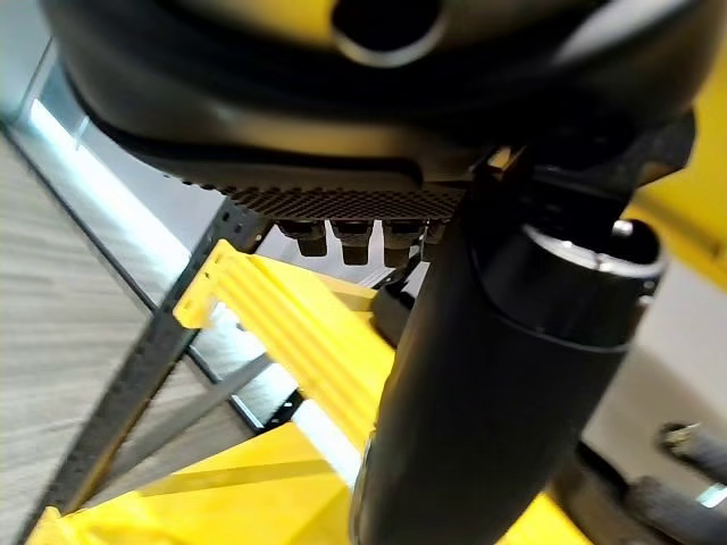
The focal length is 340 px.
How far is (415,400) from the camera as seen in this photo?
0.067 metres

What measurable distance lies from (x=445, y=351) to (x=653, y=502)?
13.85 inches

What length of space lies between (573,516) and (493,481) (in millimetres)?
347

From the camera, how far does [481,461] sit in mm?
62

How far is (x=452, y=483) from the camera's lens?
66 millimetres

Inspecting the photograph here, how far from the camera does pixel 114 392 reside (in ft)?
1.556

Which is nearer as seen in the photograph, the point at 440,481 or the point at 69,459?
the point at 440,481

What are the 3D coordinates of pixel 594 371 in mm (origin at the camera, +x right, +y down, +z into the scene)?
(32, 13, 51)

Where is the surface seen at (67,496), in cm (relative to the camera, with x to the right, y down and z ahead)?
(-47.7, 32.2, 52.0)

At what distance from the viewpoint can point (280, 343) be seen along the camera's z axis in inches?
12.99

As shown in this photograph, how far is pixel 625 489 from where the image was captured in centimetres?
30.6

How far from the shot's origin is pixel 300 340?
320 millimetres

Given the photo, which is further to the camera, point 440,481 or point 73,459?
point 73,459

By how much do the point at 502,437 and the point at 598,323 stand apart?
0.98 inches

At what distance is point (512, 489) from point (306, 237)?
0.110 meters

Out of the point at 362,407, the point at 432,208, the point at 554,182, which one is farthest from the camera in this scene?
the point at 362,407

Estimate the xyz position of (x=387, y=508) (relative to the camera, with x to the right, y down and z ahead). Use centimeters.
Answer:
(0.2, 5.0, 7.7)

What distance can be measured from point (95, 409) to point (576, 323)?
0.640 metres

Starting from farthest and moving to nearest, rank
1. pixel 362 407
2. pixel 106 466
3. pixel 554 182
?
pixel 106 466
pixel 362 407
pixel 554 182

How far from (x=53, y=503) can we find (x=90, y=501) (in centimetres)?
6.8

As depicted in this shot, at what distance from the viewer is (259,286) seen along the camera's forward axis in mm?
347

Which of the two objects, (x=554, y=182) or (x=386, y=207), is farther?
(x=386, y=207)

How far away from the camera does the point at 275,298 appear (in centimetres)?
33.6
